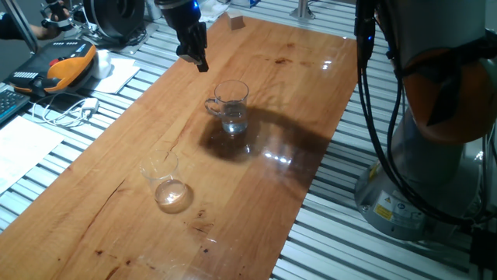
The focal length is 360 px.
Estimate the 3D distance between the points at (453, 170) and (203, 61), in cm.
55.5
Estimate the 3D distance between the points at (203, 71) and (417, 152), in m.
0.48
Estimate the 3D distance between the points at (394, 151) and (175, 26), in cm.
50.3
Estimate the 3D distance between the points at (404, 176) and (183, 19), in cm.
52.6
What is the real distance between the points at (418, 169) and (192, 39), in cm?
52.1
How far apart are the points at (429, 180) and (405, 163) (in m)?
0.05
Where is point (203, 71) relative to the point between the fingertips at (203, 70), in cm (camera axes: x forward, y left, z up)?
-2.0, -0.1, -0.6
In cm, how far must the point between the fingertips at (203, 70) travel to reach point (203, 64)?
2.6
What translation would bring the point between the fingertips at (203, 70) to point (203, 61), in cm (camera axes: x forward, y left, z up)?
-2.6, -0.3, 1.5
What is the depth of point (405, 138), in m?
0.68
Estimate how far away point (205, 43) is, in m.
0.82
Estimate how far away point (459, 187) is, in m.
0.66
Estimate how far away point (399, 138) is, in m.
0.68
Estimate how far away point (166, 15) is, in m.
0.72
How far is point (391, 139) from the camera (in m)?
0.70
